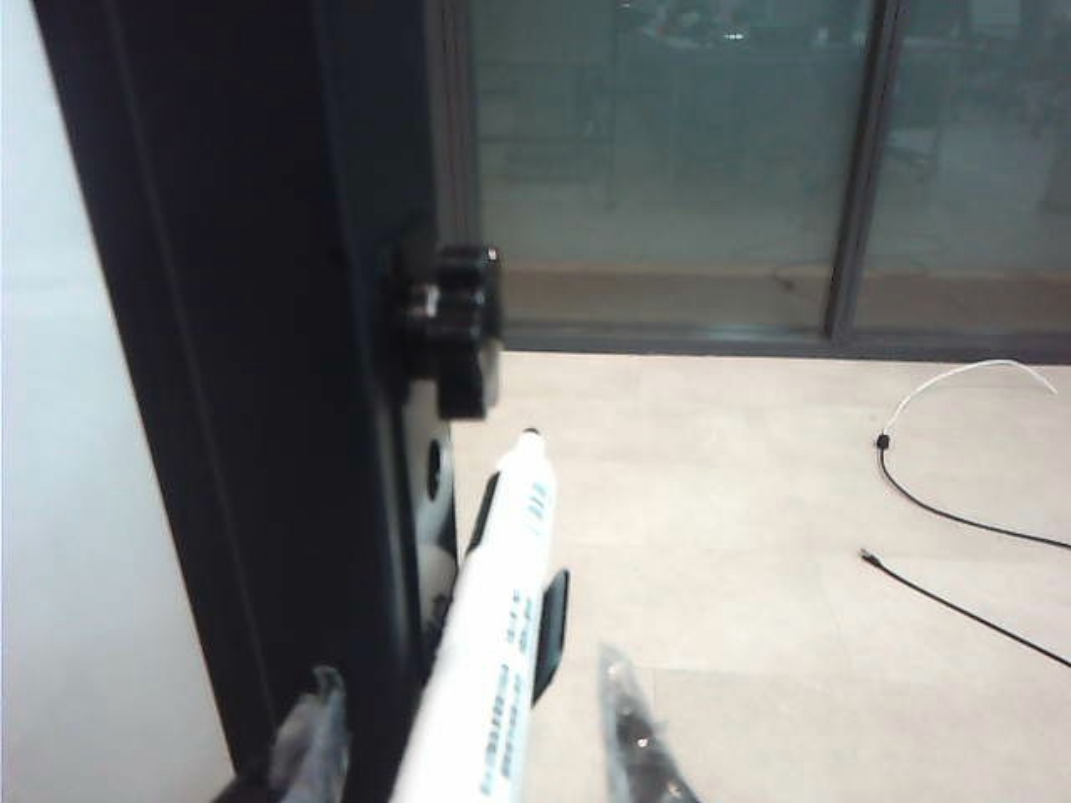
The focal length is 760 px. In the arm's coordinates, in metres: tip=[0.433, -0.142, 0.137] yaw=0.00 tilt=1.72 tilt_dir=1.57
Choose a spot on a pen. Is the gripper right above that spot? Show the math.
Pen: pixel (492, 651)
Spot straight below the gripper: (474, 701)
Gap right in the image ≈ 0.002 m
Gap up in the image ≈ 0.008 m
Image right, in the arm's axes = (cos(yaw), sin(yaw)) = (cos(0.00), sin(0.00)) = (1.000, 0.000)
Image up, in the arm's axes = (-sin(yaw), cos(yaw)) = (0.000, 1.000)
Move = gap right × image right + gap up × image up = 0.002 × (1.000, 0.000) + 0.008 × (0.000, 1.000) = (0.002, 0.008) m
Target = tip + move = (0.433, -0.142) + (0.002, 0.008) = (0.435, -0.134) m
Length of the move = √(0.002² + 0.008²) = 0.008 m
Lined up (within 0.02 m)? 0.008 < 0.02, so yes
